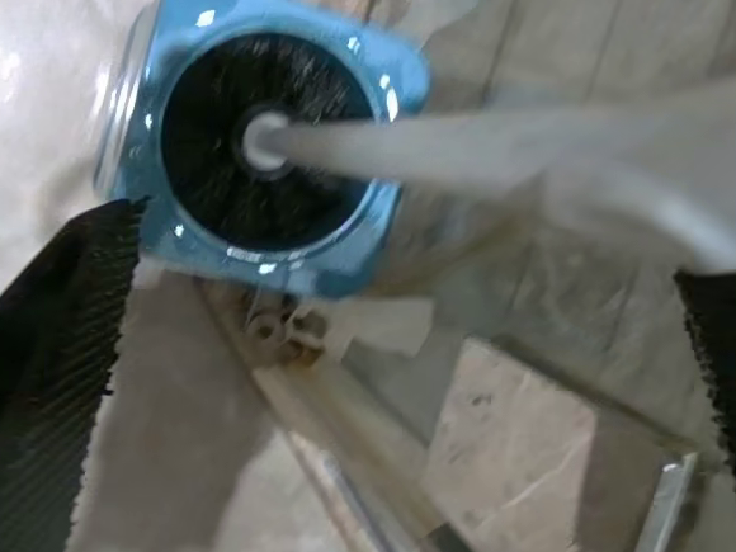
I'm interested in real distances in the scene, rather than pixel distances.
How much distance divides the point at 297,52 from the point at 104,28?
0.18 meters

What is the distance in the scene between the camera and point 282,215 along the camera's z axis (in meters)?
0.28

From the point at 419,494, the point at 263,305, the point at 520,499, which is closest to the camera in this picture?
the point at 520,499

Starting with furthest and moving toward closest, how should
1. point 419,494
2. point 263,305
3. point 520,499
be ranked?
point 263,305
point 419,494
point 520,499

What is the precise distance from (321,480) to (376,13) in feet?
0.85

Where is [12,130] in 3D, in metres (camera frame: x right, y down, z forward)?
(-0.177, -0.073, 0.400)

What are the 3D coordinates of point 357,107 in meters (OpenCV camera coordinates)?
(-0.004, -0.057, 0.278)

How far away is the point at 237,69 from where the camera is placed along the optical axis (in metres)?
0.27

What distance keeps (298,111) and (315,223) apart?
3.9cm

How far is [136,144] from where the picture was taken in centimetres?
26.3

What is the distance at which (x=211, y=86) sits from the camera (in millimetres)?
268

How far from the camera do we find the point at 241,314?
1.359 ft

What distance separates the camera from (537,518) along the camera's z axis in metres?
0.21

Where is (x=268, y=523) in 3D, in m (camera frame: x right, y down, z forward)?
(-0.060, 0.146, 0.483)

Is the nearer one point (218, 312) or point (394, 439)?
point (394, 439)

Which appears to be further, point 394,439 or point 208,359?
point 208,359

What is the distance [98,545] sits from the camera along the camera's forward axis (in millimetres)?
452

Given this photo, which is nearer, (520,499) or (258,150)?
(520,499)

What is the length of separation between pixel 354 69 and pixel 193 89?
0.175ft

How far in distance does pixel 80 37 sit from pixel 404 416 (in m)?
0.26

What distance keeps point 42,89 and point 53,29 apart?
0.03 metres

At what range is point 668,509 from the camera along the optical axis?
0.564 feet

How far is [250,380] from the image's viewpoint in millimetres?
460
